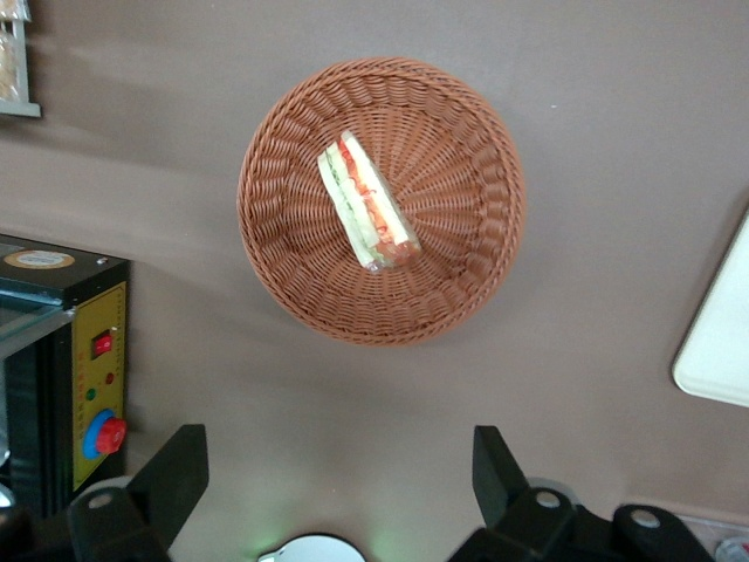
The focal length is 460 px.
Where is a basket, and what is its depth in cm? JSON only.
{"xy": [433, 135], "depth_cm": 47.6}
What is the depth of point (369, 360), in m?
0.573
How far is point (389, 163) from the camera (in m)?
0.482
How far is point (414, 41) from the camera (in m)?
0.462
